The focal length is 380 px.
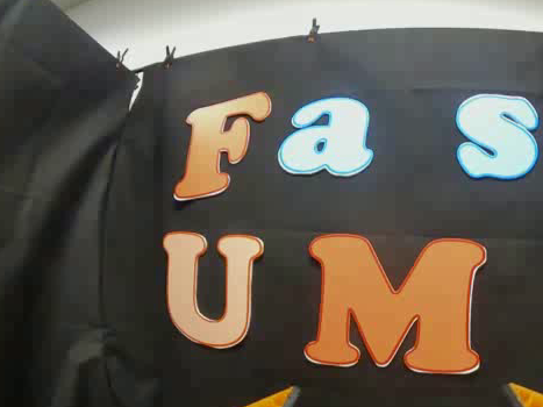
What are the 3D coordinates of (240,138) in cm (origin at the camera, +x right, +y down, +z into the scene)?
(-9.8, -21.0, 109.6)

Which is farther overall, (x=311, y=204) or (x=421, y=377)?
(x=311, y=204)

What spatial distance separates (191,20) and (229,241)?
45.49 inches

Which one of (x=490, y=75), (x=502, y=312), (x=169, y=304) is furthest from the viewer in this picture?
(x=169, y=304)

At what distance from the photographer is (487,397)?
0.618 m

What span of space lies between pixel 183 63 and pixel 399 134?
2.975 feet

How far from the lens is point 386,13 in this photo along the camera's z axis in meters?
1.165

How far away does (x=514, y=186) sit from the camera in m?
0.730

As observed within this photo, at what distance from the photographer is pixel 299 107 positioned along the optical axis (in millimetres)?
1045

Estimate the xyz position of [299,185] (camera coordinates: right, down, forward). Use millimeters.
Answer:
(69, -52, 964)

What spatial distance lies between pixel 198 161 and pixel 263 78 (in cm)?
34.5

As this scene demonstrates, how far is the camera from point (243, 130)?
3.607 ft

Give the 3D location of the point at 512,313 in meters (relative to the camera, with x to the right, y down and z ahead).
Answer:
(0.493, 0.268, 0.653)

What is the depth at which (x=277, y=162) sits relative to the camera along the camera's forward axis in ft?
3.330

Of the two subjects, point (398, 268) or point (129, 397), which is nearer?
point (398, 268)

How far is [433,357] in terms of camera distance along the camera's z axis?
69.9 centimetres

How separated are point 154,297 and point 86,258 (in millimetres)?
276

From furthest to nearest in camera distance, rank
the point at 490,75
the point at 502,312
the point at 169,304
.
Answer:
the point at 169,304, the point at 490,75, the point at 502,312

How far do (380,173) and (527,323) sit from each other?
52.4 cm

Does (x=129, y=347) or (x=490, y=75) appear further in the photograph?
(x=129, y=347)

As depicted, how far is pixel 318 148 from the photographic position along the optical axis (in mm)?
979

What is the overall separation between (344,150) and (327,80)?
272mm

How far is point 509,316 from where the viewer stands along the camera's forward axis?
65.3 centimetres
